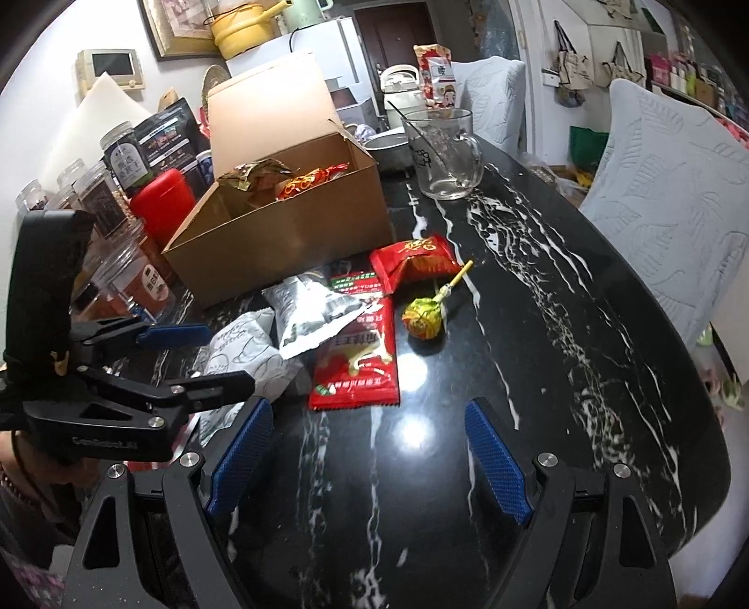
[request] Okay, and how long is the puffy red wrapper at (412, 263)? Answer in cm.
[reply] 6.8cm
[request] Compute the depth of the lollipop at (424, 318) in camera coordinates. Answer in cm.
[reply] 18.9cm
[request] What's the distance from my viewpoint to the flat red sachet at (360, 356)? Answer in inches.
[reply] 7.8in
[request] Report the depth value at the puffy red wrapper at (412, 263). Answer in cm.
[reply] 22.6cm
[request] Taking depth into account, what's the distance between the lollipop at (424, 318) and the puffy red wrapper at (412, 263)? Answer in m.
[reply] 0.058m
